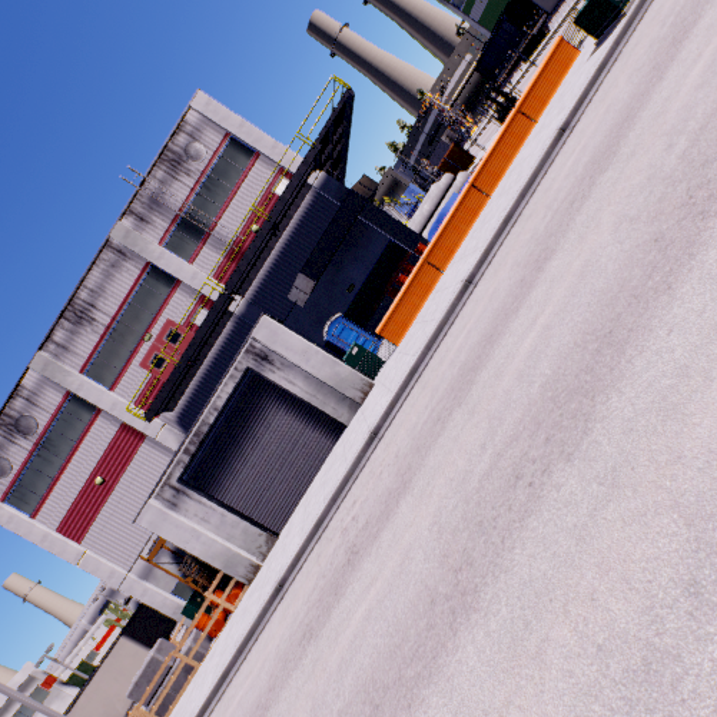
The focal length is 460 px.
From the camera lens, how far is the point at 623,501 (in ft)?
12.0

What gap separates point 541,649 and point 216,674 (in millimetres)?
13280

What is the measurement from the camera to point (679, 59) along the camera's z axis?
813 cm

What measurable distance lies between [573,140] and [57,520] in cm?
2894

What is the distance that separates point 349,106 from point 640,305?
71.4ft

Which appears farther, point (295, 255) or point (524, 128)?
point (295, 255)

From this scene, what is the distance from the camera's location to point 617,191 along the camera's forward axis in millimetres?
7303

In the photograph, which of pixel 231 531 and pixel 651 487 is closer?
pixel 651 487

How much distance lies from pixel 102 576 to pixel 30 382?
36.2 ft

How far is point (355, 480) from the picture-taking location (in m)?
12.4

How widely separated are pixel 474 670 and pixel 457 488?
2606 mm

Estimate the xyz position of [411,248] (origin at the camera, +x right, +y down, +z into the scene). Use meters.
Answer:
(2.87, -6.03, 25.07)

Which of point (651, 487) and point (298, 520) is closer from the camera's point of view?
point (651, 487)

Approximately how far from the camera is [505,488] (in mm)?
5332

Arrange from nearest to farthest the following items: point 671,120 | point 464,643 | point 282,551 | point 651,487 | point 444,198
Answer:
point 651,487 → point 464,643 → point 671,120 → point 282,551 → point 444,198

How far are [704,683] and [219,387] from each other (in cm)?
1617

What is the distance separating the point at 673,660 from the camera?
265 cm

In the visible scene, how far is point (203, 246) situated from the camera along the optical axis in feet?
80.4

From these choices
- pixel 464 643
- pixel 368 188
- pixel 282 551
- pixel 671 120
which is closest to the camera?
pixel 464 643

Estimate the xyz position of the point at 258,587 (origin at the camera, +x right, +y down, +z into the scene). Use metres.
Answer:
(-3.38, 7.69, 15.36)

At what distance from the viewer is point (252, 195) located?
24.6m

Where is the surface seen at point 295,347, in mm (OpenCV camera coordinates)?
(-2345, -426, 16909)

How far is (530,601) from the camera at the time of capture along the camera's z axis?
3953 mm
